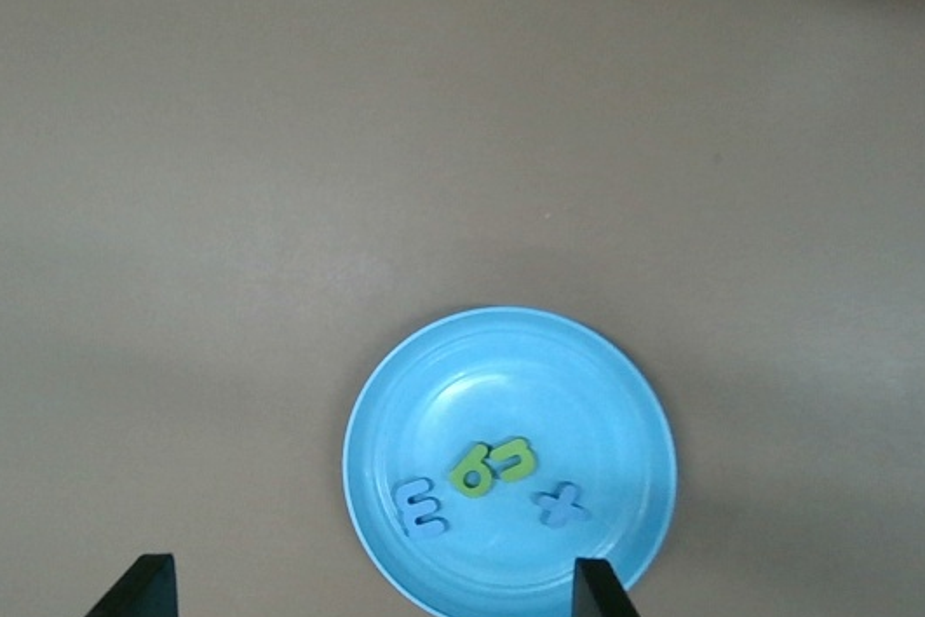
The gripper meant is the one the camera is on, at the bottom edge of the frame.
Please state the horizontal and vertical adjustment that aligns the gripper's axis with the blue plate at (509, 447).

6.8 cm right, then 2.7 cm down

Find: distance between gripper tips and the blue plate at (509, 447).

approx. 26.7 cm

